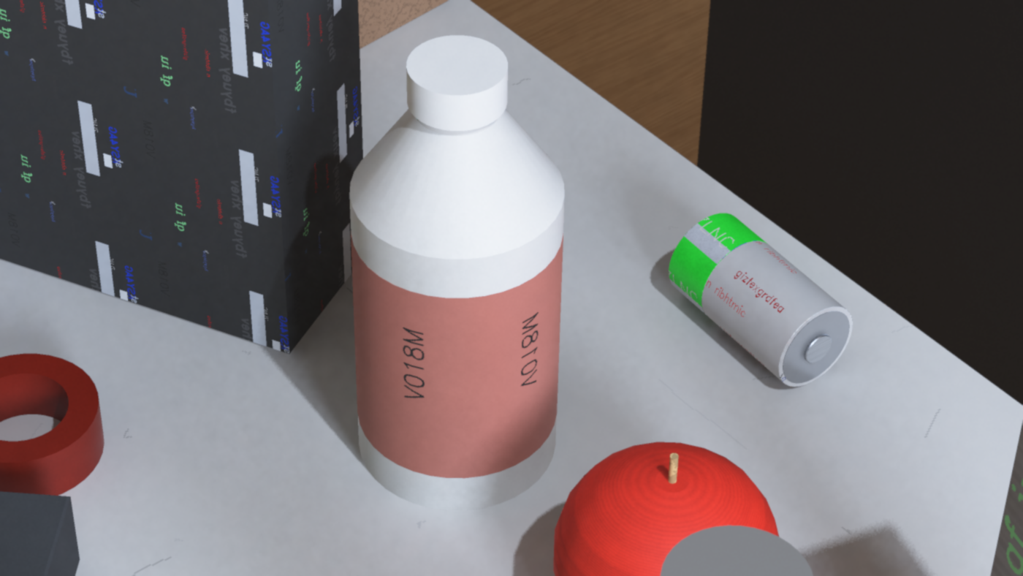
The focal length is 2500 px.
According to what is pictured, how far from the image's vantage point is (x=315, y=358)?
0.87 metres

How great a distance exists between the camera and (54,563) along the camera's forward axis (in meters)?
0.76

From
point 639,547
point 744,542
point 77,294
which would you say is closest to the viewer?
point 744,542

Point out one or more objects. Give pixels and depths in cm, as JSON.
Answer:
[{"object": "battery", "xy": [760, 299], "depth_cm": 84.9}]

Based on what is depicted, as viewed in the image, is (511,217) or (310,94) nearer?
(511,217)

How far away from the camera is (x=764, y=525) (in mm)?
741

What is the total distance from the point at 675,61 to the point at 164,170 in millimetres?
1723

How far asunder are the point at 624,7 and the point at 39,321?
176.5 cm

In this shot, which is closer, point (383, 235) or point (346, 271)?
point (383, 235)

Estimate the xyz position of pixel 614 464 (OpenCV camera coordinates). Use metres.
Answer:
(0.031, 0.053, 0.748)

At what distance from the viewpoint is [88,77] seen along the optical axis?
0.82 metres

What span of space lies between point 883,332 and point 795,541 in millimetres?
108

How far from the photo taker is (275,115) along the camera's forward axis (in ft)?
2.62

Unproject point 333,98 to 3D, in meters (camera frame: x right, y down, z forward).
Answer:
(-0.060, -0.064, 0.839)

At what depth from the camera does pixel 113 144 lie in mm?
840

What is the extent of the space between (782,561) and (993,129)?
0.70 metres

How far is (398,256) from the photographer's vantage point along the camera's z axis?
29.46 inches

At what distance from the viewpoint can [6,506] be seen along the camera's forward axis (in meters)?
0.77
